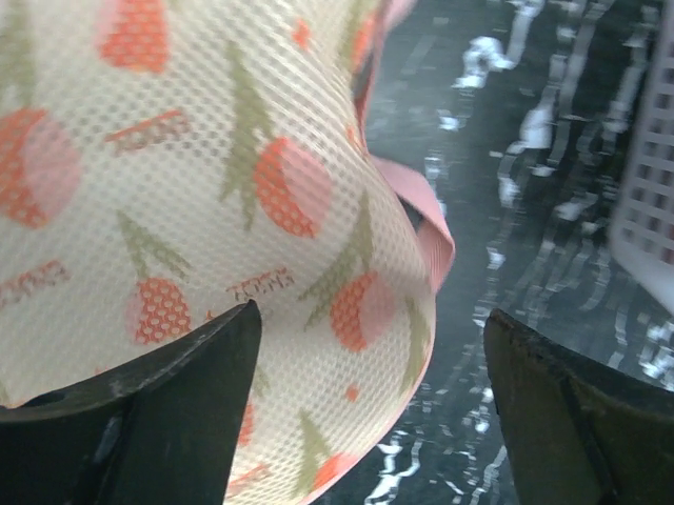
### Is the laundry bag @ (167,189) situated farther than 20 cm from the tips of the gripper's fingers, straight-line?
no

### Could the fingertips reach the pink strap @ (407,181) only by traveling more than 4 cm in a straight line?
yes

